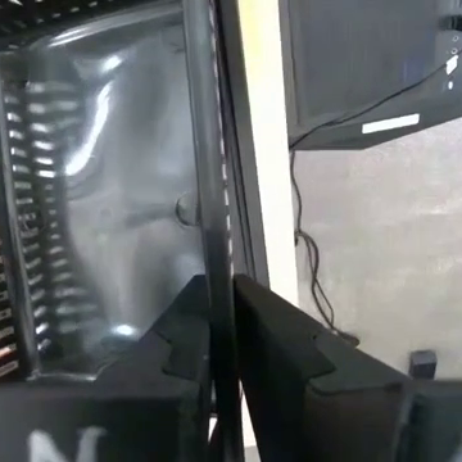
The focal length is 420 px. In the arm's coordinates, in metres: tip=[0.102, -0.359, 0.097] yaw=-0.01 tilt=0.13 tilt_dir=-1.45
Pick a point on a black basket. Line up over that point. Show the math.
Black basket: at (211, 220)
Spot straight below the gripper: (217, 303)
Gap right in the image ≈ -0.004 m
Gap up in the image ≈ 0.030 m
Image right, in the arm's axes = (cos(yaw), sin(yaw)) = (cos(-0.01), sin(-0.01)) = (1.000, -0.010)
Image up, in the arm's axes = (-sin(yaw), cos(yaw)) = (0.010, 1.000)
Move = gap right × image right + gap up × image up = -0.004 × (1.000, -0.010) + 0.030 × (0.010, 1.000) = (-0.004, 0.030) m
Goal = tip + move = (0.102, -0.359) + (-0.004, 0.030) = (0.098, -0.329) m
Length of the move = √((-0.004)² + 0.030²) = 0.030 m
Lined up already (within 0.02 m)? 0.030 ≥ 0.02, so no
